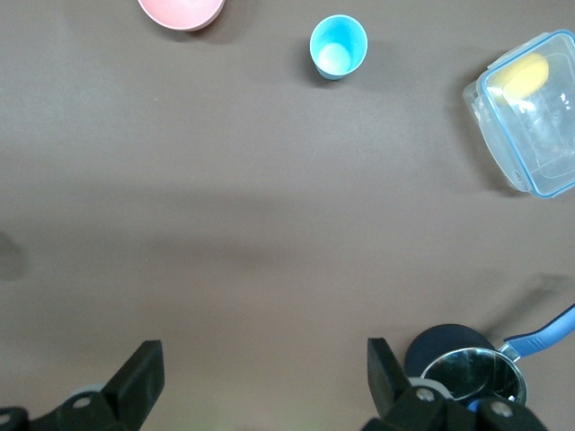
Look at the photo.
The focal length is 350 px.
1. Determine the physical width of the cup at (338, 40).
About 0.082 metres.
